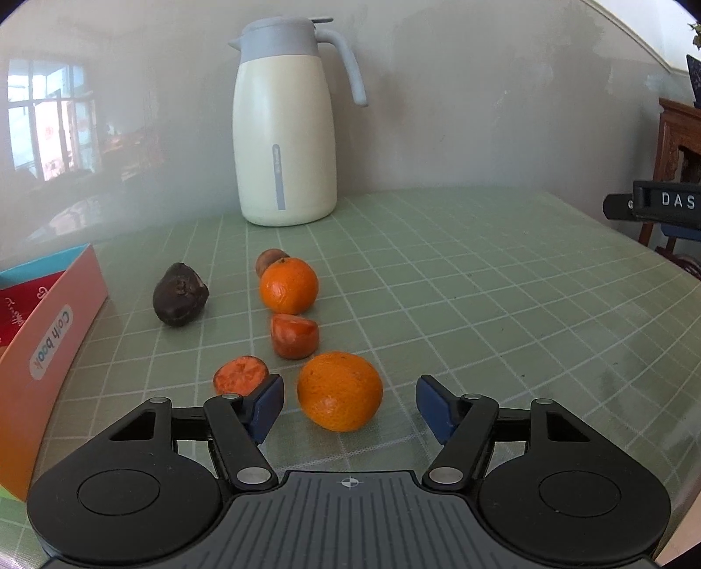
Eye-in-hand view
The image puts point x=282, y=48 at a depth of 0.28 meters.
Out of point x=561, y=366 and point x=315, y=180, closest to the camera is point x=561, y=366.
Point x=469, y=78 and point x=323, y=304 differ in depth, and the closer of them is point x=323, y=304.
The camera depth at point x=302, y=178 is 0.35 meters.
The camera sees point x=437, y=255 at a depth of 0.31 meters.
